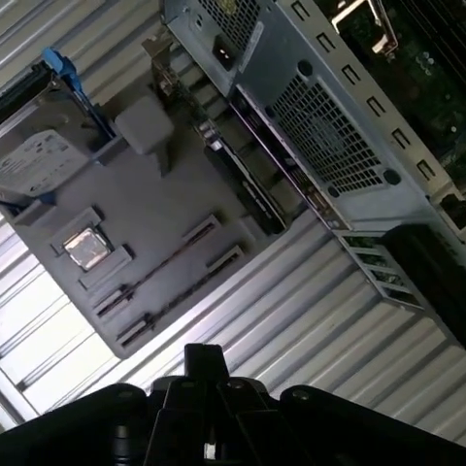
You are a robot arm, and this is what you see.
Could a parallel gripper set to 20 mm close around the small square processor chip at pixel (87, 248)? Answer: nope
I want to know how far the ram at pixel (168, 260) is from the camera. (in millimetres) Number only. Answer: 369
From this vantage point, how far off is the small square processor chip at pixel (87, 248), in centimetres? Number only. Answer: 36.3
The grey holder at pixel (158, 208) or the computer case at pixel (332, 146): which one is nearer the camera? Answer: computer case
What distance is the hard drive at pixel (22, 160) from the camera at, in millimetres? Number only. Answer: 271
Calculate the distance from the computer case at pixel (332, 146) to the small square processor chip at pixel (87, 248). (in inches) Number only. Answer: 9.0
